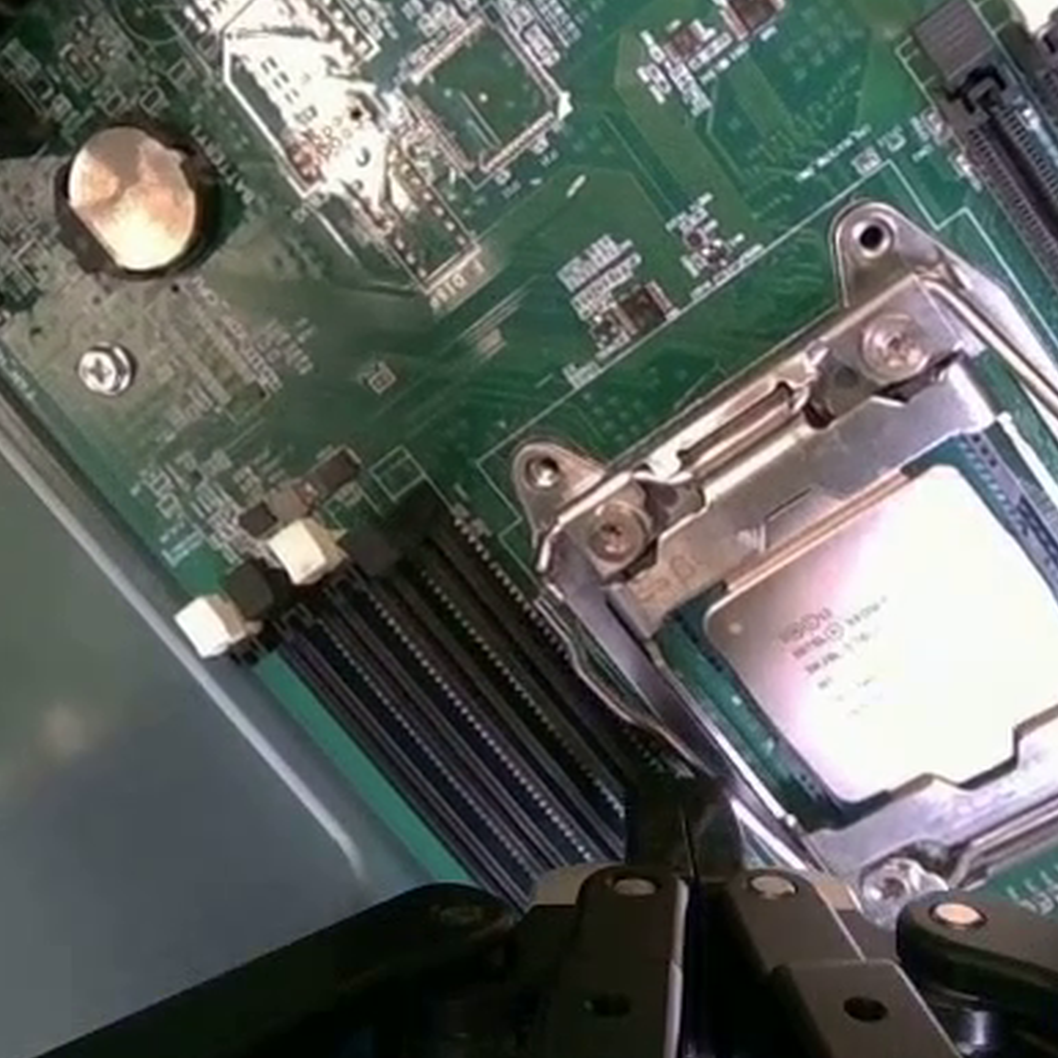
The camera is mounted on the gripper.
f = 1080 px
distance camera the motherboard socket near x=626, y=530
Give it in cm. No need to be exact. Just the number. 15
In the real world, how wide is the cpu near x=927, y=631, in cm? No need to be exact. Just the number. 4
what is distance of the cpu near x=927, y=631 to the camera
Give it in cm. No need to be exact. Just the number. 15
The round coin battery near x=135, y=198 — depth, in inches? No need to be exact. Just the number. 6
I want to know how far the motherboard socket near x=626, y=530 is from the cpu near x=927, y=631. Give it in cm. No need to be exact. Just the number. 4
